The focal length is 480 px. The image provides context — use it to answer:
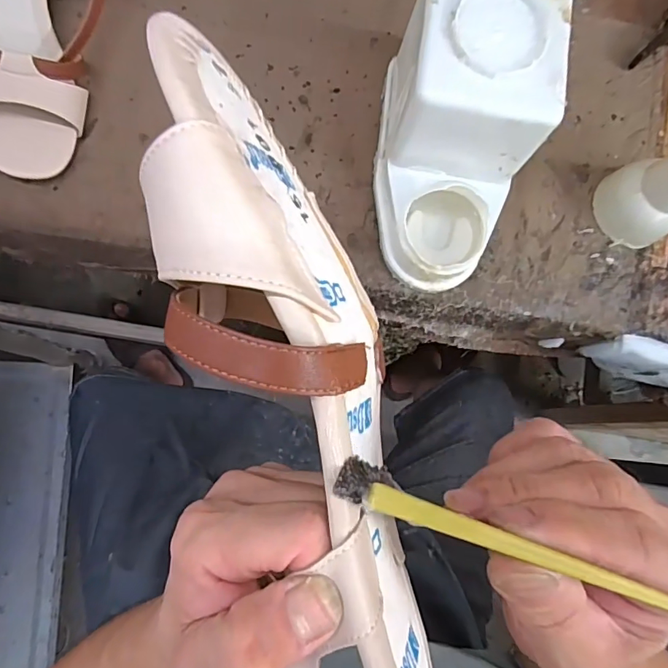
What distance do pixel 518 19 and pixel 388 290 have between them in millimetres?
200

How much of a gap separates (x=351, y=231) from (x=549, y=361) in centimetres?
87.8

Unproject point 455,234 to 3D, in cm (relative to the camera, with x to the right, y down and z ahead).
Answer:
(9.9, -7.9, 40.9)

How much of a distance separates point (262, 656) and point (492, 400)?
0.55 m

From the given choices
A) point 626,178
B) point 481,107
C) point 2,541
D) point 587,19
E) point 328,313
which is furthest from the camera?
point 2,541

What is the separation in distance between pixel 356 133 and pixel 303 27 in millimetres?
110

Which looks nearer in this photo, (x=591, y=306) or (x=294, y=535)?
(x=294, y=535)

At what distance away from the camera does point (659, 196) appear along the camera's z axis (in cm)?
40.1

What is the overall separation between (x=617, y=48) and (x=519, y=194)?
0.17 m

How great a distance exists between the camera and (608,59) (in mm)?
483

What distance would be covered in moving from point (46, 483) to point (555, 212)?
891mm

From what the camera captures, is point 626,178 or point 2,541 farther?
point 2,541

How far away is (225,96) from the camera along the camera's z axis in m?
0.15

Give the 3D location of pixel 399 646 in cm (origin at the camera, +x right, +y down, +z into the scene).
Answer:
(2.2, 10.4, 15.2)

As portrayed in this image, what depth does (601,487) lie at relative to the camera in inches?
5.86

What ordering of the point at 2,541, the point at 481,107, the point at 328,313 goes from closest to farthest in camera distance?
the point at 328,313
the point at 481,107
the point at 2,541

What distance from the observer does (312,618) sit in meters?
0.13

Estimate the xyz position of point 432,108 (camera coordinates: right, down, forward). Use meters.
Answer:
(0.065, -0.148, 0.338)

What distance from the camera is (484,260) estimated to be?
431 millimetres

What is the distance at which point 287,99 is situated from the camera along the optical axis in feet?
1.45

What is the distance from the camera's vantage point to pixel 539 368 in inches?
44.71

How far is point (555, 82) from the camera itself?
33.7 cm

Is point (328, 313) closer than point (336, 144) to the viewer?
Yes
